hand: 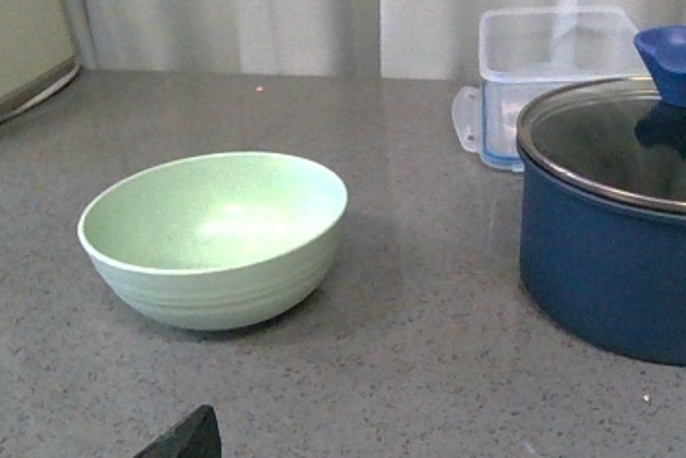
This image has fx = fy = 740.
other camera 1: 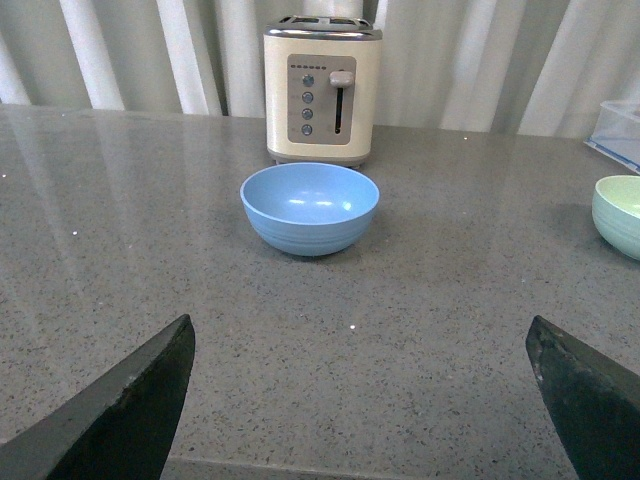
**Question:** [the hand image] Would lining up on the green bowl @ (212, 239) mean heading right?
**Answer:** no

